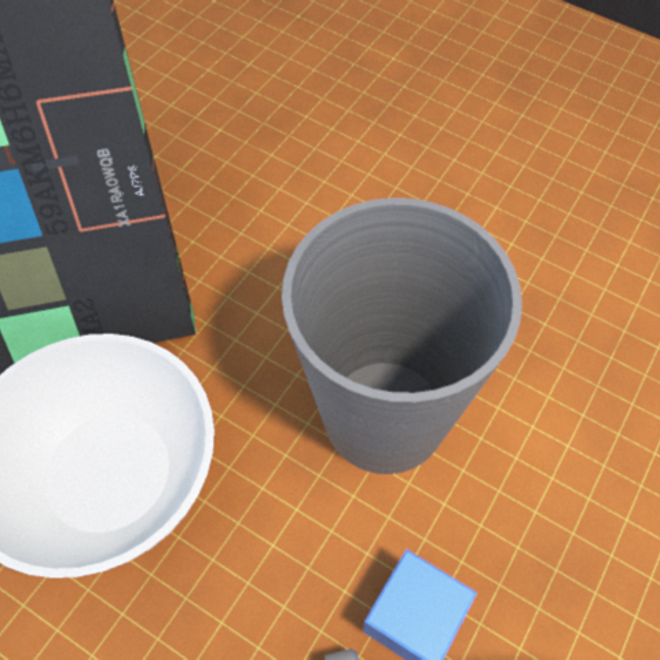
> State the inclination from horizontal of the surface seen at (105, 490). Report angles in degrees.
0
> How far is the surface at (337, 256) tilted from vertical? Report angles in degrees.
7
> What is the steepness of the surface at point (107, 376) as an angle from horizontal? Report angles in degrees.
56
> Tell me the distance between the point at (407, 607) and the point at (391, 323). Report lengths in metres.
0.117
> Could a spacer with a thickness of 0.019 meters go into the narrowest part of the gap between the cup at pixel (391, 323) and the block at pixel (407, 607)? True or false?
True
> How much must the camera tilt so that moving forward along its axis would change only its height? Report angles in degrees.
29
